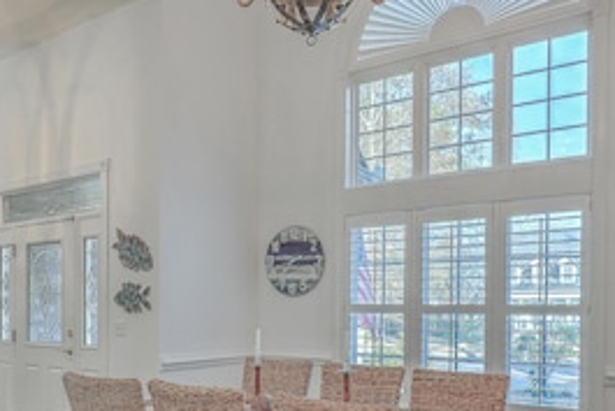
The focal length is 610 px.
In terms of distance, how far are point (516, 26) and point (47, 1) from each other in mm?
3402

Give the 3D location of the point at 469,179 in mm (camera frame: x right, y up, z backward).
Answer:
(1117, 137, -4465)

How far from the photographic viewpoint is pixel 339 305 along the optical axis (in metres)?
4.82

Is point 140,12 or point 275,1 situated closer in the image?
point 275,1

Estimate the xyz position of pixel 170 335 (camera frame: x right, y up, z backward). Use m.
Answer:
(-1.02, -0.97, -4.36)

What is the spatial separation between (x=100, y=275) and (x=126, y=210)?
0.57 m

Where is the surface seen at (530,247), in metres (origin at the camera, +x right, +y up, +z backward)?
(1.46, -0.31, -4.17)

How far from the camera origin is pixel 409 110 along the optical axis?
4.89 metres

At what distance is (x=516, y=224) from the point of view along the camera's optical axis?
4.25 meters

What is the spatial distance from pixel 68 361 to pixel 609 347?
4.02 metres

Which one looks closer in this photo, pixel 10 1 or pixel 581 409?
pixel 581 409

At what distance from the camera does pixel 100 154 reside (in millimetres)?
4881

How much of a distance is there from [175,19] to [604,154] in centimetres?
311

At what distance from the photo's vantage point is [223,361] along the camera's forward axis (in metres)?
4.78

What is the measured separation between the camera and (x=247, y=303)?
16.8 ft

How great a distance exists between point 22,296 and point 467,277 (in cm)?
386

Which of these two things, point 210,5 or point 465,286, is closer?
point 465,286

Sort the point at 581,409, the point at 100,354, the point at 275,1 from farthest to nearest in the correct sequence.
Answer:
1. the point at 100,354
2. the point at 581,409
3. the point at 275,1

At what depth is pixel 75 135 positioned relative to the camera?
5.11 metres

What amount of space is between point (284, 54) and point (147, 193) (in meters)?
1.76

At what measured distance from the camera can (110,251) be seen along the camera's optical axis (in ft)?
15.3

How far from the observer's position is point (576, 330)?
393 centimetres

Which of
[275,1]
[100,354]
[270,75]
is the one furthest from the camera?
[270,75]
